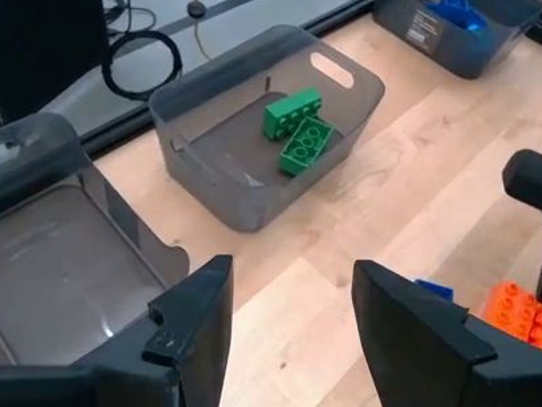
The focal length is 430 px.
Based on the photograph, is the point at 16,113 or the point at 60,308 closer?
the point at 60,308

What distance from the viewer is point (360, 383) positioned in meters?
0.336

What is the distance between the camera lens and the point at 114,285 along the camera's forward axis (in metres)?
0.356

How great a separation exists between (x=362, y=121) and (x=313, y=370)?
0.230 metres

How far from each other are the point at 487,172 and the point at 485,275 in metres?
0.136

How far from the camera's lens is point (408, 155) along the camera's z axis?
1.600 ft

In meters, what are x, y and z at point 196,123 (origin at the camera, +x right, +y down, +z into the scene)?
(-0.079, -0.083, 0.453)

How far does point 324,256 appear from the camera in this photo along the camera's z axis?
0.398m

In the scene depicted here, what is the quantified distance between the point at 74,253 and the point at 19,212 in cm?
7.0

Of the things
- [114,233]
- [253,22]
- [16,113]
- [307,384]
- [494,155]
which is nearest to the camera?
[307,384]

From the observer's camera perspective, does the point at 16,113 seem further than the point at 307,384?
Yes

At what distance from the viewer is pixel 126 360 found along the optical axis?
0.060 metres

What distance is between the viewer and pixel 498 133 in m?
0.533

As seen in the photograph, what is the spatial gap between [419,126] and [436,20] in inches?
6.03

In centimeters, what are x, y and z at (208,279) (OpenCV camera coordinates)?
(-1.3, 1.6, 9.2)

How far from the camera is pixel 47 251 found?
1.198 ft

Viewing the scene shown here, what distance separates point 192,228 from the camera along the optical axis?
15.66 inches

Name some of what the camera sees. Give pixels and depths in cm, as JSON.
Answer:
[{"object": "empty bin", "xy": [24, 252], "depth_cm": 36.1}]
